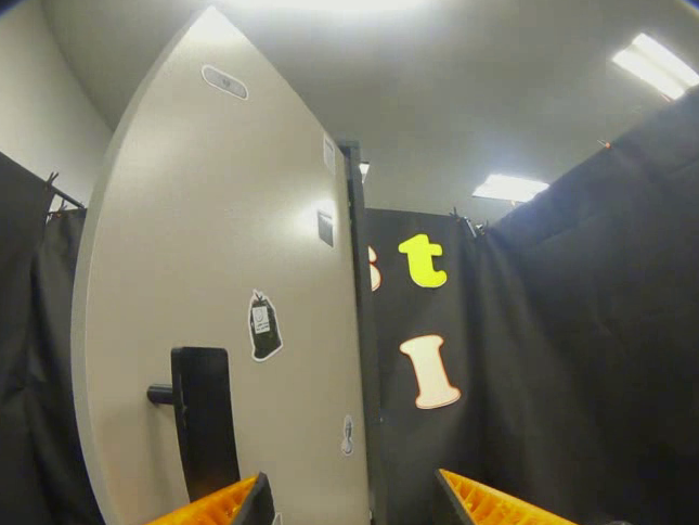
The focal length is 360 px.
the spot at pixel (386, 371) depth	107cm
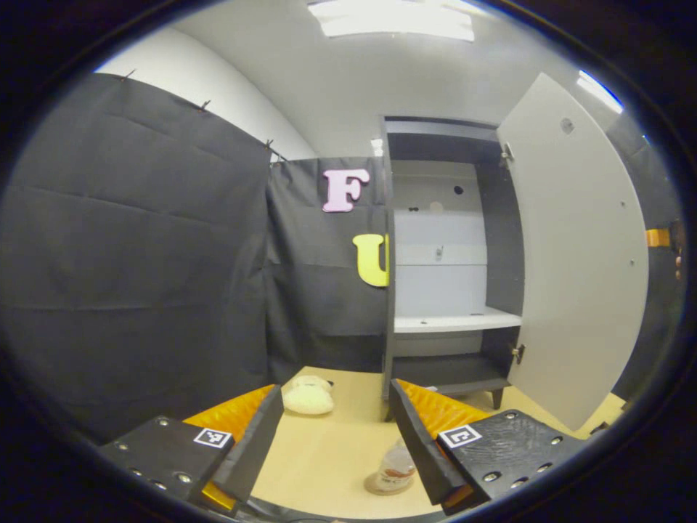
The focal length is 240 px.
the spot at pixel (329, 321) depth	130cm
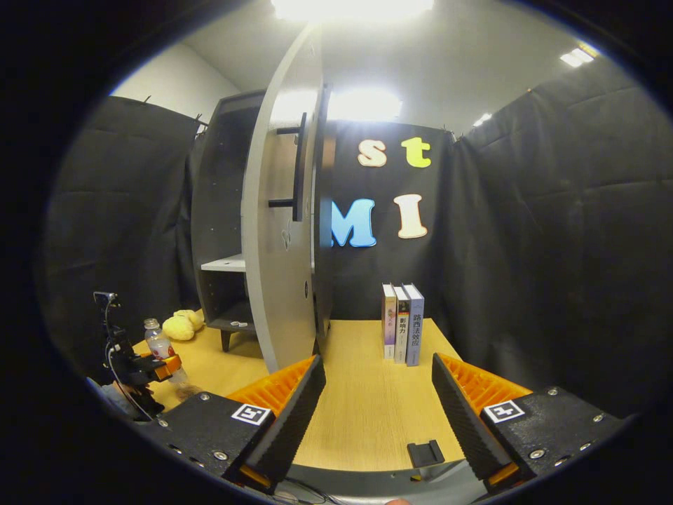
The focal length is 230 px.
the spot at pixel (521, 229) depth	65cm
